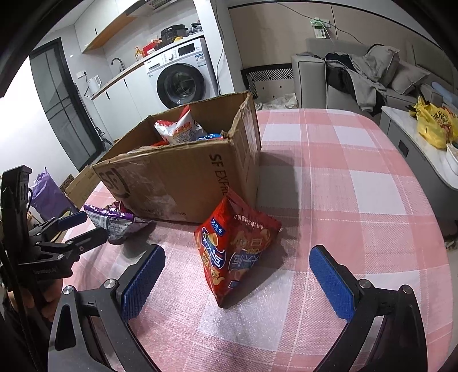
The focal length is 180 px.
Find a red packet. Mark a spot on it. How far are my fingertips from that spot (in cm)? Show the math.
Where the fingertips would meet: pixel (238, 246), depth ≈ 12.9 cm
Red packet: pixel (235, 252), depth ≈ 15.0 cm
Forward = object depth − fingertip depth = 15.0 − 12.9 = 2.1 cm
Right of the fingertips ≈ -0.3 cm
Down from the fingertips ≈ 1.1 cm
Total distance = √(forward² + right² + down²) = √(2.1² + (-0.3)² + 1.1²) = 2.4 cm
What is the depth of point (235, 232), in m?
0.146
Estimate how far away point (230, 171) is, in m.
0.155
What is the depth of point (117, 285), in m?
0.063
